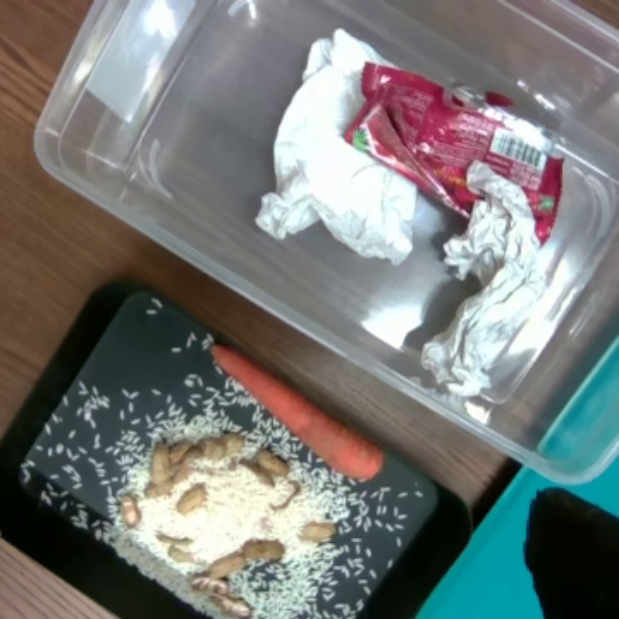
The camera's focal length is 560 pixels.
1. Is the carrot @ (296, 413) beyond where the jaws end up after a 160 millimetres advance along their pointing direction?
Yep.
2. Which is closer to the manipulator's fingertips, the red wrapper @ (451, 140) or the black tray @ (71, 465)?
The red wrapper.
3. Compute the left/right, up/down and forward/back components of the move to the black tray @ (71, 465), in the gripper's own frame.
Left by 131 millimetres, down by 190 millimetres, forward by 225 millimetres.
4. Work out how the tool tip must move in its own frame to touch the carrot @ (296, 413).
Right by 21 millimetres, down by 136 millimetres, forward by 212 millimetres.
